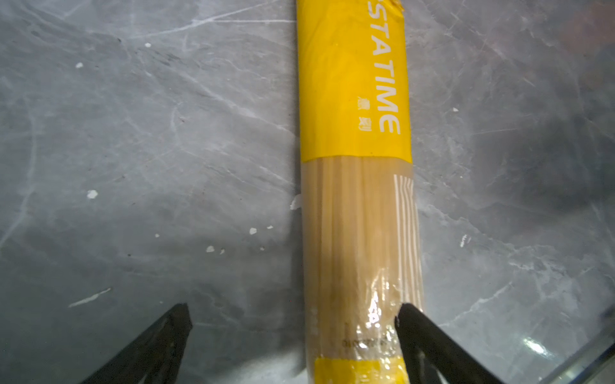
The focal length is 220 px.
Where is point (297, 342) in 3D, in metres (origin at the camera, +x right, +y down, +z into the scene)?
(0.000, 0.090, 0.137)

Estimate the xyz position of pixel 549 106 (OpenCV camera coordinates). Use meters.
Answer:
(0.292, -0.093, 0.248)

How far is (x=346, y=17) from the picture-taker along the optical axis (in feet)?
0.48

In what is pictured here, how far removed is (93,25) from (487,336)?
13.93 inches

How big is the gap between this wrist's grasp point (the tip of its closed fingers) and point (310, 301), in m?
0.04

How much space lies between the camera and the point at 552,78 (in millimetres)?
258

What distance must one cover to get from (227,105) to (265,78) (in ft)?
0.12

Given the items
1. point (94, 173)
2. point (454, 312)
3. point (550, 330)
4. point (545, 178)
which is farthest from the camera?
point (545, 178)

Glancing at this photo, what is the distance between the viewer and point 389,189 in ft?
0.45

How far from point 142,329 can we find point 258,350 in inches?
2.59

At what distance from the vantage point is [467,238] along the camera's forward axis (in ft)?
0.61

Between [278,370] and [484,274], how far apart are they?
18.4cm

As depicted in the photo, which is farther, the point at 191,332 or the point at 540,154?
the point at 540,154

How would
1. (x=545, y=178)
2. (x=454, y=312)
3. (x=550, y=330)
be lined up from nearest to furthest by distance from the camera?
(x=454, y=312), (x=550, y=330), (x=545, y=178)

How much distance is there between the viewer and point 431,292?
0.550ft

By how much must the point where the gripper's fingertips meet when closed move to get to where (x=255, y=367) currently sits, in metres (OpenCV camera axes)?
(-0.025, 0.047, 0.033)

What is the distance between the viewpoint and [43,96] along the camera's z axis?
121 millimetres

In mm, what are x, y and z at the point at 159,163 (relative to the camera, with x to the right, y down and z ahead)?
(-84, -17, 132)

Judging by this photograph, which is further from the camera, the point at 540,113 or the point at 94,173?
the point at 540,113

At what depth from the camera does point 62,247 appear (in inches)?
4.47

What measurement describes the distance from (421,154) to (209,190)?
0.570ft

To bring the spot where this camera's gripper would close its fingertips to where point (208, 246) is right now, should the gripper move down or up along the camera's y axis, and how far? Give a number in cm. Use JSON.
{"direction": "up", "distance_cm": 1.9}

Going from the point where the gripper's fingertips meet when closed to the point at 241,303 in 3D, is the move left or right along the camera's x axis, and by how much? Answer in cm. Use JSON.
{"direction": "left", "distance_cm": 3.4}

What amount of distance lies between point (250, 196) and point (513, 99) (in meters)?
0.30

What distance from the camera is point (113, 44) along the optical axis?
135 mm

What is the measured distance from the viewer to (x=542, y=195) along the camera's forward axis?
0.22 metres

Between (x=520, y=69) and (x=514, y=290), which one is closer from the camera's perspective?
(x=514, y=290)
